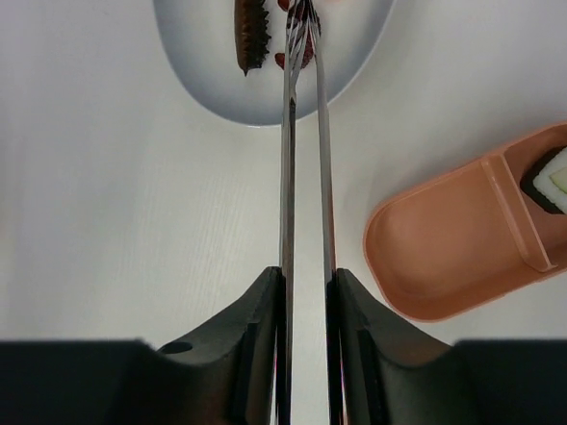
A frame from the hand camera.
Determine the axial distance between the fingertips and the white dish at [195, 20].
24.1 cm
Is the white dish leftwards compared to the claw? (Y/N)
Y
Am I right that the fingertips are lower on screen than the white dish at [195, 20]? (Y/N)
Y
